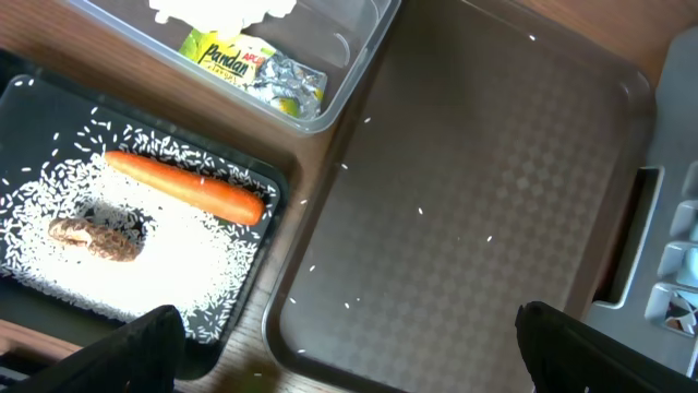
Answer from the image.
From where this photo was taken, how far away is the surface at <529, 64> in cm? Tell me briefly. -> Around 36.3 centimetres.
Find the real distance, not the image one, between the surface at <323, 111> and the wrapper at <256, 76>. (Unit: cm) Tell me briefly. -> They're about 6.6 centimetres apart.
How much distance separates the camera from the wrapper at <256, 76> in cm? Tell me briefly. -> 31.0 centimetres, roughly.
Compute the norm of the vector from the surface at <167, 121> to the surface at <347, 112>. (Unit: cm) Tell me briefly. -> It's about 16.3 centimetres.
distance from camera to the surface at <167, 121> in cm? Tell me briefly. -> The depth is 31.7 centimetres.
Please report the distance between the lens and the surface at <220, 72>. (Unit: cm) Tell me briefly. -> It's about 31.2 centimetres away.
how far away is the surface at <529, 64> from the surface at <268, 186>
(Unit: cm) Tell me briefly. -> I get 29.1 centimetres.
